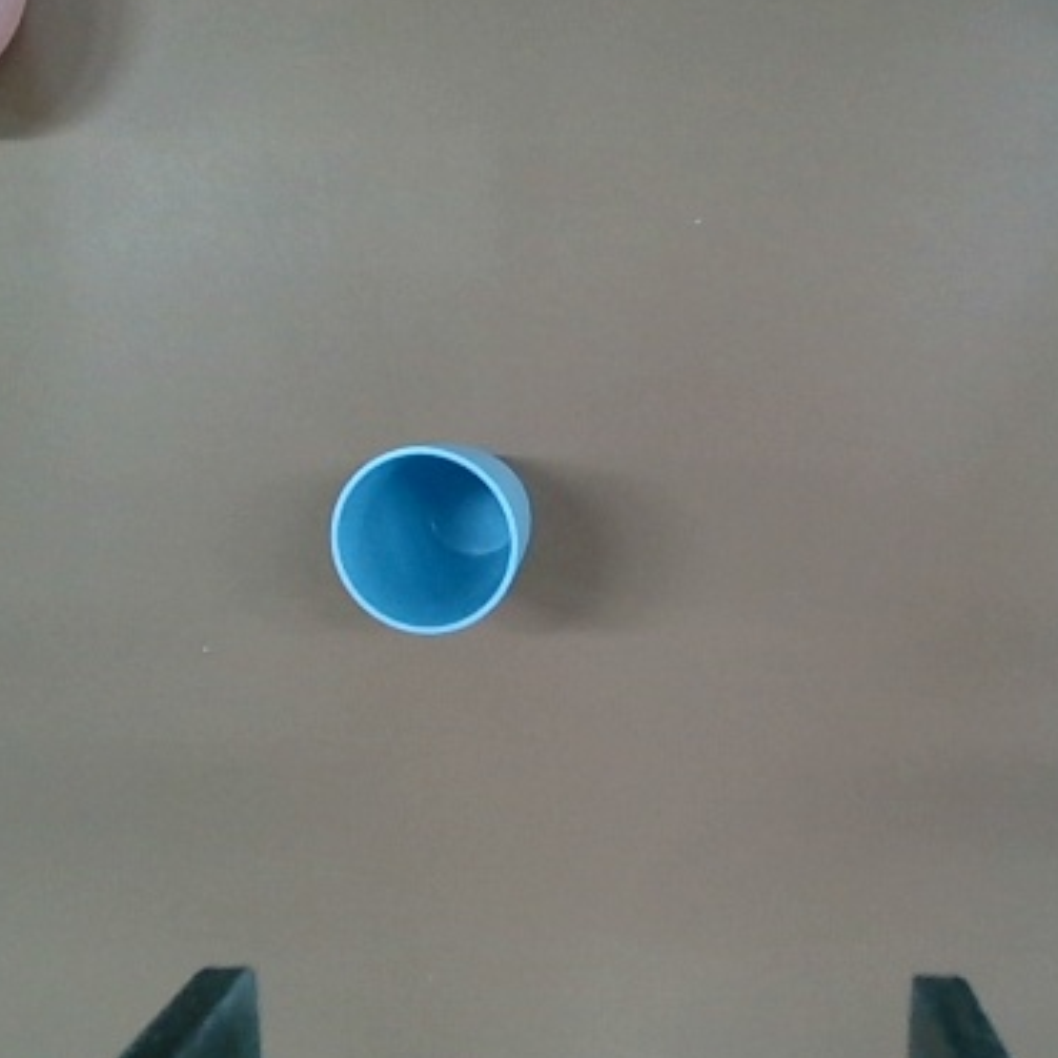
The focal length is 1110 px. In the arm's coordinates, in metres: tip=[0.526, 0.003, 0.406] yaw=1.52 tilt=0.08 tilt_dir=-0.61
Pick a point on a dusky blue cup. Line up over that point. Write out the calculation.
Dusky blue cup: at (436, 521)
Going straight down, the gripper lands at: (674, 566)
Offset right in the picture ≈ -0.118 m
Offset up in the picture ≈ 0.025 m
Picture right, in the arm's axes = (cos(yaw), sin(yaw)) = (cos(1.52), sin(1.52)) = (0.051, 0.999)
Picture up, in the arm's axes = (-sin(yaw), cos(yaw)) = (-0.999, 0.051)
Move = offset right · picture right + offset up · picture up = -0.118 · (0.051, 0.999) + 0.025 · (-0.999, 0.051) = (-0.031, -0.117) m
New position = tip + move = (0.526, 0.003) + (-0.031, -0.117) = (0.495, -0.114) m
Distance to move = √((-0.031)² + (-0.117)²) = 0.121 m
Lined up before the move (within 0.02 m)? 0.121 ≥ 0.02, so no
